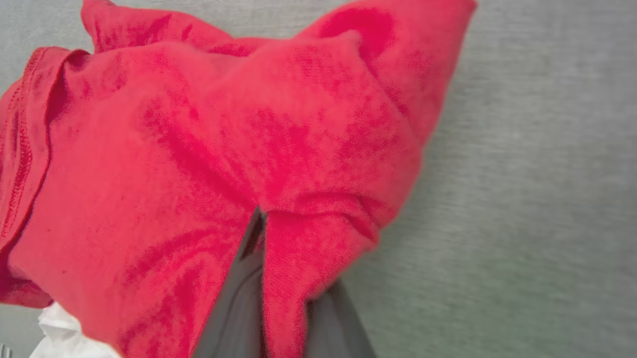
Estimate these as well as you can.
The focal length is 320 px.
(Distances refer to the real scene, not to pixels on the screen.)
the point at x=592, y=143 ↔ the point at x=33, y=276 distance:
21.6 centimeters.
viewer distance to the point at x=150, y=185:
11.0 centimeters.
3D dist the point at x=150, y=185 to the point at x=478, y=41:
13.2 centimeters.
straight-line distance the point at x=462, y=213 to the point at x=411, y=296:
3.5 centimeters.
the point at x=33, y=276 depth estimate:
11.8 centimeters.
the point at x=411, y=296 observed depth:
11.7 centimeters.
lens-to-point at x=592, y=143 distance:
11.1 centimeters.
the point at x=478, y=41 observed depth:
12.7 centimeters.
